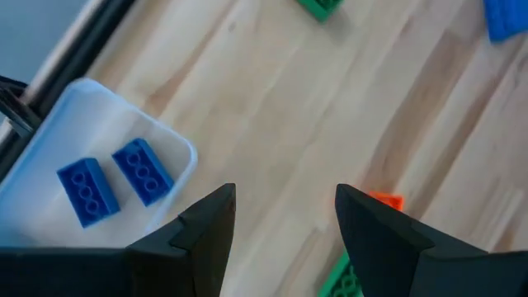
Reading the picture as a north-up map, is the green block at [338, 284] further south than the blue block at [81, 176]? yes
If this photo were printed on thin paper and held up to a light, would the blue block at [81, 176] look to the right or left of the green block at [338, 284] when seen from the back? right
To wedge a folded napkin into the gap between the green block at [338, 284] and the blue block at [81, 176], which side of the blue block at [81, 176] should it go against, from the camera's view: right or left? right
